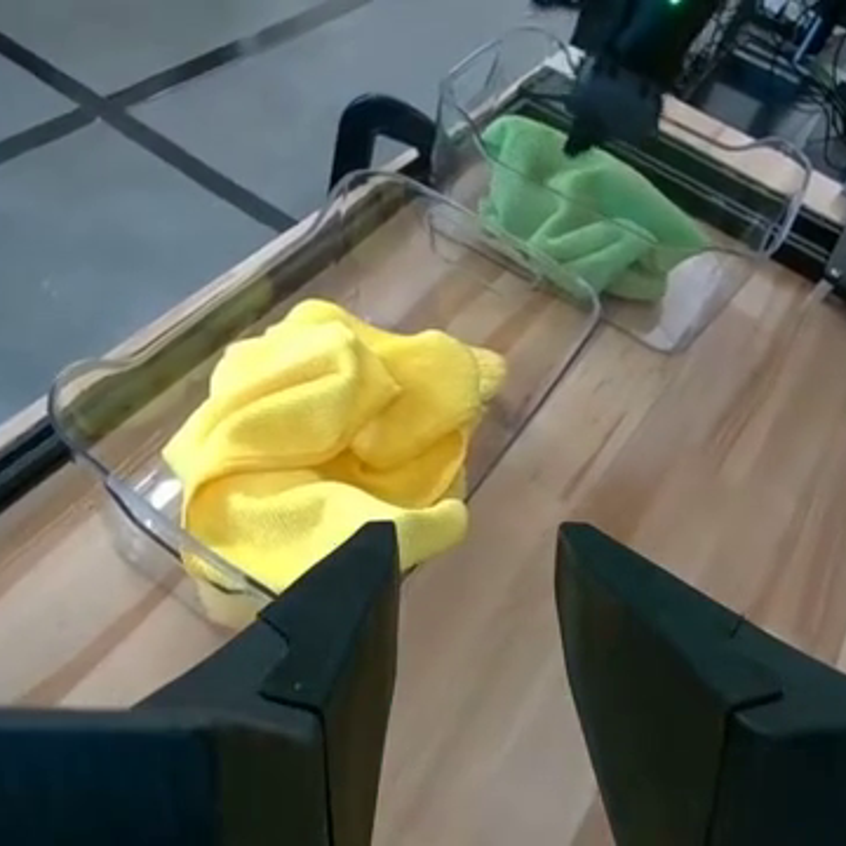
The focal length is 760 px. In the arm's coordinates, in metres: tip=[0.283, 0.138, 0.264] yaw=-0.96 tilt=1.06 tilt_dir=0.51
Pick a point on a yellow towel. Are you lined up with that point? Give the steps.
Yellow towel: pixel (323, 435)
Spot straight below the gripper: below the picture
Offset right in the picture ≈ -0.023 m
Offset up in the picture ≈ 0.168 m
Picture right, in the arm's axes = (cos(yaw), sin(yaw)) = (cos(-0.96), sin(-0.96)) = (0.574, -0.819)
Picture up, in the arm's axes = (-sin(yaw), cos(yaw)) = (0.819, 0.574)
Move = offset right · picture right + offset up · picture up = -0.023 · (0.574, -0.819) + 0.168 · (0.819, 0.574) = (0.124, 0.115) m
New position = tip + move = (0.283, 0.138) + (0.124, 0.115) = (0.407, 0.253) m
Distance to move = √(0.124² + 0.115²) = 0.169 m
Lined up (within 0.02 m)? 0.169 ≥ 0.02, so no
